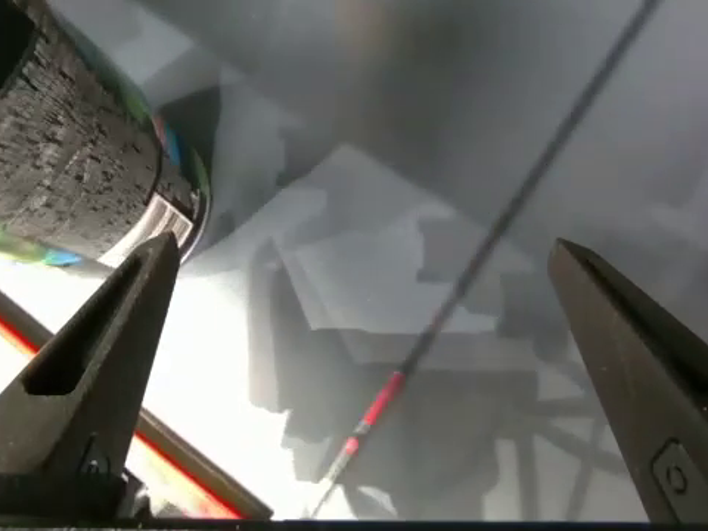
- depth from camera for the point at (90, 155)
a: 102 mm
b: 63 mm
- a
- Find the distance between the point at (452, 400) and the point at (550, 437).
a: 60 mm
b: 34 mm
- b
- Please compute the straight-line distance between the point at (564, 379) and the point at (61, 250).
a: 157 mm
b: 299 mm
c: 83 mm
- a
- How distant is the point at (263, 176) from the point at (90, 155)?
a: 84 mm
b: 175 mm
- a
